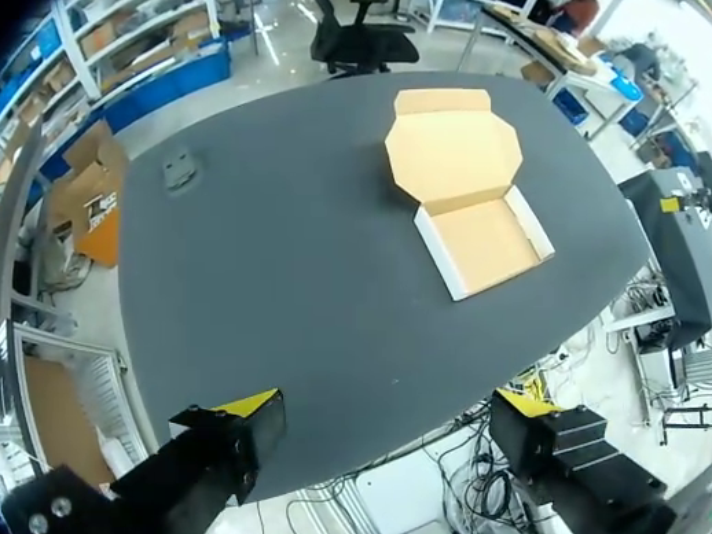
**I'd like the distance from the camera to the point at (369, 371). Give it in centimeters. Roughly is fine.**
approx. 36cm

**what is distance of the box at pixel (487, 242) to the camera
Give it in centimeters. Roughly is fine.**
approx. 44cm

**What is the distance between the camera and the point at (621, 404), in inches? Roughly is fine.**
approx. 39in

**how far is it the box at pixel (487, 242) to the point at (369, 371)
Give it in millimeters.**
approx. 281mm

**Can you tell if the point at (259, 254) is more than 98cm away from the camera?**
no

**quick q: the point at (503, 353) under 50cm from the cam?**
yes

